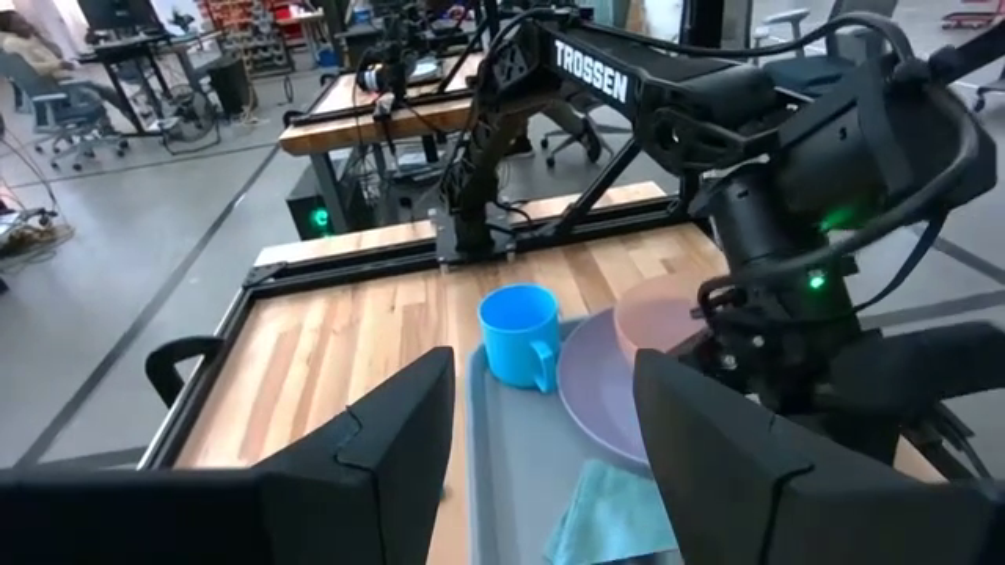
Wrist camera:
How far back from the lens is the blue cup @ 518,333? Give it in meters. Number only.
0.516
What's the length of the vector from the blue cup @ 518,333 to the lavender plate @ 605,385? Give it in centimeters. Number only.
11.8
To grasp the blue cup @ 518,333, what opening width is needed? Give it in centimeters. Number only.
8.2
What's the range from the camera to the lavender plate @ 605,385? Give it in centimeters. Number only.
55.3
